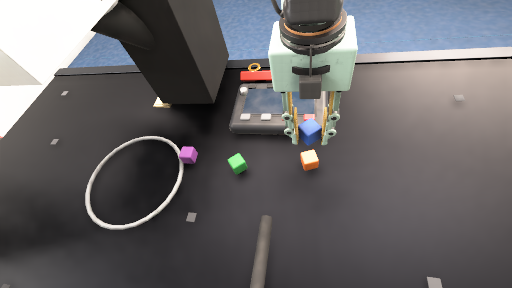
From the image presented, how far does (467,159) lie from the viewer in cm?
61.2

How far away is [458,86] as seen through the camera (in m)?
0.739

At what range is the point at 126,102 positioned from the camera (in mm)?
964

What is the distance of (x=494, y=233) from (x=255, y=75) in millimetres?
767

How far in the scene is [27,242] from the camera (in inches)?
27.25

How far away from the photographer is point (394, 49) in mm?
2092

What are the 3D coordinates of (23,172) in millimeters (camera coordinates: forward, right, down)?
(847, -808, 99)

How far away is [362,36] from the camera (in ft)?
7.408

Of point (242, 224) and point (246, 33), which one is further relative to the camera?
point (246, 33)

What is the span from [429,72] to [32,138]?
144.6cm

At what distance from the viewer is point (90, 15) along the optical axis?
1.546ft

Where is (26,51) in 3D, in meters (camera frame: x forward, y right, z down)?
(0.368, -0.347, -0.140)

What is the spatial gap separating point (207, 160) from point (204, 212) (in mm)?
162

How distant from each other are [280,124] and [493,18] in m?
2.614

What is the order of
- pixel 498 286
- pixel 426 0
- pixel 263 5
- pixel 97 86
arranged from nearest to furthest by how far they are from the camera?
pixel 498 286 → pixel 97 86 → pixel 426 0 → pixel 263 5

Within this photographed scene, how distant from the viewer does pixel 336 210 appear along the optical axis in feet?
1.959

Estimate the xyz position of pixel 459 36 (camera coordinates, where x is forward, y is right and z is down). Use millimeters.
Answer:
(2047, 1709, -903)

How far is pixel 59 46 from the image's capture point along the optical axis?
416 mm

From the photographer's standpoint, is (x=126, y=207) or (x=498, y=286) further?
(x=126, y=207)

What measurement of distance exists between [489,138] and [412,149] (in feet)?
0.626

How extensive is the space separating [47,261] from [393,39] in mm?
2644

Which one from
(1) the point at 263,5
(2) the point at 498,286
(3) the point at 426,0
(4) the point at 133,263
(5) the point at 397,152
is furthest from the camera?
(1) the point at 263,5

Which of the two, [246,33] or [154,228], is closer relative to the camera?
[154,228]
